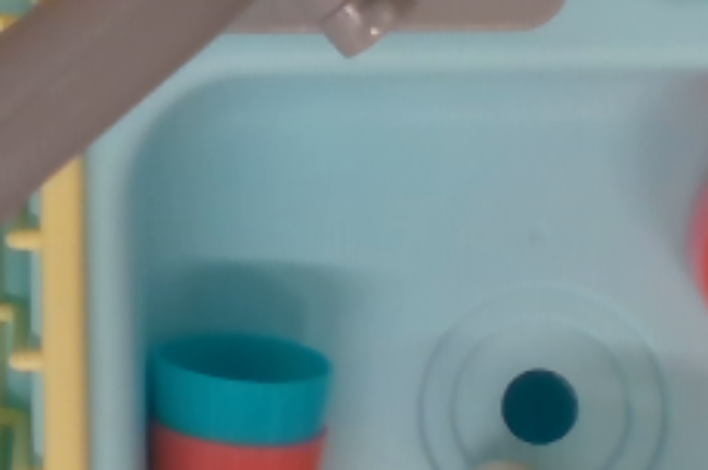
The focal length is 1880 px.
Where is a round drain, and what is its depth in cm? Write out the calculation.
Pixel: (542, 381)
Opposite edges: (429, 373), (662, 419)
Size in pixels = √((662 - 429)² + (419 - 373)²) = 237 px
Real size ≈ 5.7 cm
Depth = focal length × real size / size in pixels = 1880 × 5.7 / 237 = 45.2 cm
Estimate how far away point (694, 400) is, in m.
0.455
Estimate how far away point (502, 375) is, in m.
0.455
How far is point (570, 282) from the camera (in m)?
0.454
